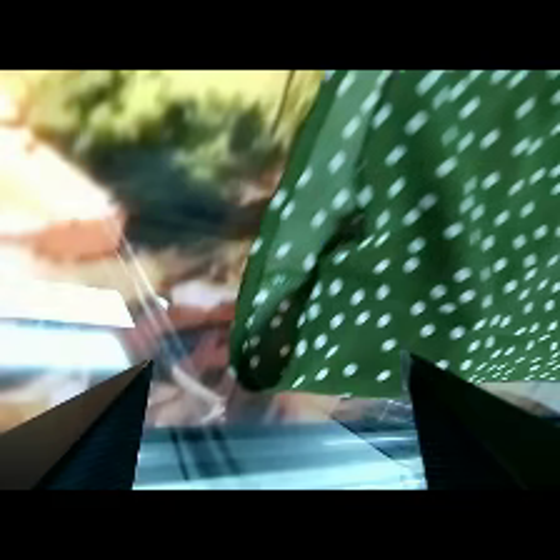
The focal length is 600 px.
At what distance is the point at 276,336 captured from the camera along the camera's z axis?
23.4cm

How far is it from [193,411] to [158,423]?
1.5cm

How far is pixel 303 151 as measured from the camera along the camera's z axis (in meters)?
0.189

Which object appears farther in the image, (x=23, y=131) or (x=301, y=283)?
(x=301, y=283)

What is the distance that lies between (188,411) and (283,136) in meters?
0.114

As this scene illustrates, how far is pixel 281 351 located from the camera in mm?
240

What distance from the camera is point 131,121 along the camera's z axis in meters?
0.159

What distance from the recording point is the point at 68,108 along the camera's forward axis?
0.493ft

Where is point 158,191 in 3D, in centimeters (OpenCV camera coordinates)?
(-3.0, -2.9, 17.5)

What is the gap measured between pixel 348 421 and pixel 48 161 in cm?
19.6

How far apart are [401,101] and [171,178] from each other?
0.080 m

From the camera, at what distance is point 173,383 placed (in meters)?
0.224

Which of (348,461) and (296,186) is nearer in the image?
(296,186)

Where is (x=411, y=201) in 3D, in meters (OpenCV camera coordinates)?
(0.056, -0.033, 0.223)

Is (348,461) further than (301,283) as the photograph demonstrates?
Yes

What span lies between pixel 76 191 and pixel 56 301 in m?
0.037

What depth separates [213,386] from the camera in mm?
235

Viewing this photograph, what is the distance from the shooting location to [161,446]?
0.241 meters

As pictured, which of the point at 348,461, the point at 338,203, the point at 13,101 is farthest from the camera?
the point at 348,461

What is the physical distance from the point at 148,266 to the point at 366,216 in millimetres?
82

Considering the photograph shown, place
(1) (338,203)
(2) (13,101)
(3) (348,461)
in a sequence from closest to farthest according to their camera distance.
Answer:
(2) (13,101), (1) (338,203), (3) (348,461)

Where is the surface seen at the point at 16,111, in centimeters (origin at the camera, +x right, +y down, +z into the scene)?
(-5.9, -4.3, 14.5)

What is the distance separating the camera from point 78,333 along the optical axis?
0.629ft
